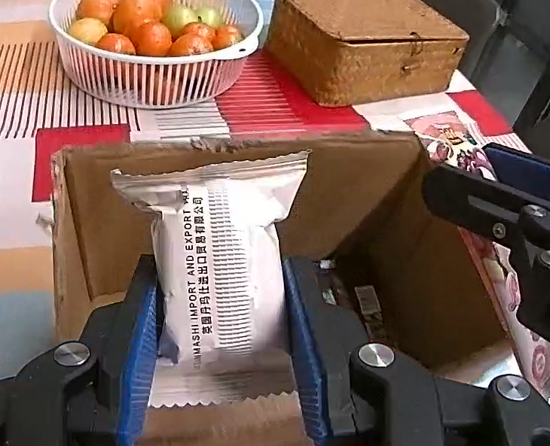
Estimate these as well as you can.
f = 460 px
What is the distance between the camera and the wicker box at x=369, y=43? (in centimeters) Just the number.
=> 49.8
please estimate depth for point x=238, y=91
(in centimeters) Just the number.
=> 53.4
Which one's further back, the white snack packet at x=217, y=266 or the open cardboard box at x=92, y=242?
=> open cardboard box
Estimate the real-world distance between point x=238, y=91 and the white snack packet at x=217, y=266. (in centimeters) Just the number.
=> 46.1
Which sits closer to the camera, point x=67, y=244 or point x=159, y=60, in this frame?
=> point x=67, y=244
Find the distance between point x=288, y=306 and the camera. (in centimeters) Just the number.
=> 10.8
